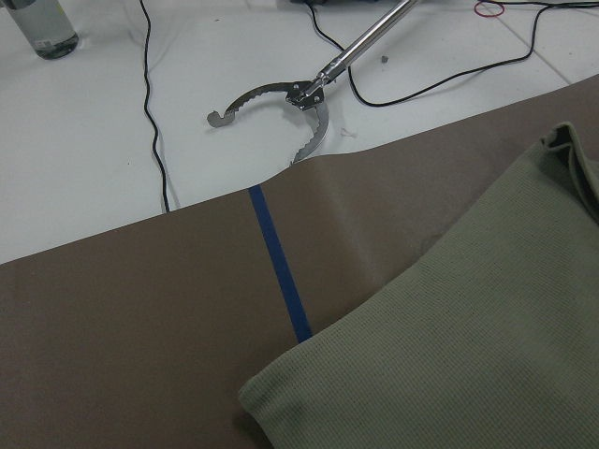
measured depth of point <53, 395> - 27.6 cm
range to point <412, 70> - 57.5 cm
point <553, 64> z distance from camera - 55.5 cm
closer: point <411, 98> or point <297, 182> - point <297, 182>
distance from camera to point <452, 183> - 33.4 cm
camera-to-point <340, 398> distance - 25.6 cm
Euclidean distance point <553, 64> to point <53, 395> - 63.9 cm
